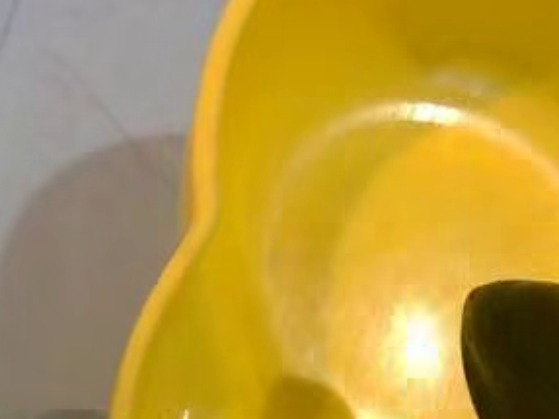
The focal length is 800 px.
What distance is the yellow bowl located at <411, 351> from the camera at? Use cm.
Close to 15.8 cm.
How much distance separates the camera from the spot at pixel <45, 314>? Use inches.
Around 6.1 in.
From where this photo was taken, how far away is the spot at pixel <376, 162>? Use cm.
Looks like 16.8 cm.
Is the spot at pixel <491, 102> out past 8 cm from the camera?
yes
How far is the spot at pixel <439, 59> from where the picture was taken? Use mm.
Approximately 170 mm.
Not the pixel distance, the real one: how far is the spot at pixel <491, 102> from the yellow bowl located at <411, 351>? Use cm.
Roughly 5.8 cm in a straight line.
